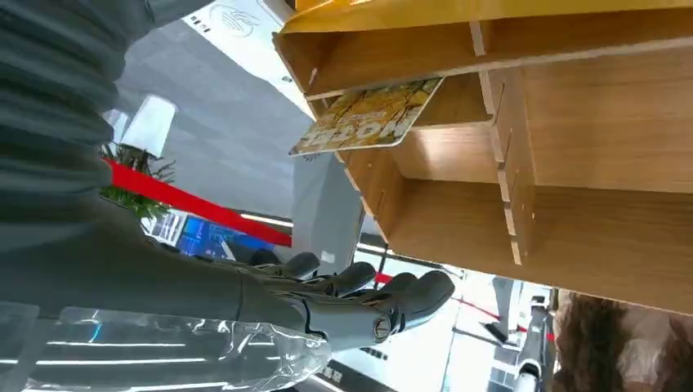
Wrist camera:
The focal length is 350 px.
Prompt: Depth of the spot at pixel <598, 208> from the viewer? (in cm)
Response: Maybe 20 centimeters.

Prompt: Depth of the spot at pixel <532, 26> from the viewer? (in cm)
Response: Maybe 13 centimeters.

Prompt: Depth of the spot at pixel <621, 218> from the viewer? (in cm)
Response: Maybe 19 centimeters.

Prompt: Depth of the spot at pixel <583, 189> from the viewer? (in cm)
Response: Maybe 21 centimeters.

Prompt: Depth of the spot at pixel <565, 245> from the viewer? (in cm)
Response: Maybe 20 centimeters.

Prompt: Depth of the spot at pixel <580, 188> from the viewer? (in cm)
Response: Maybe 21 centimeters.

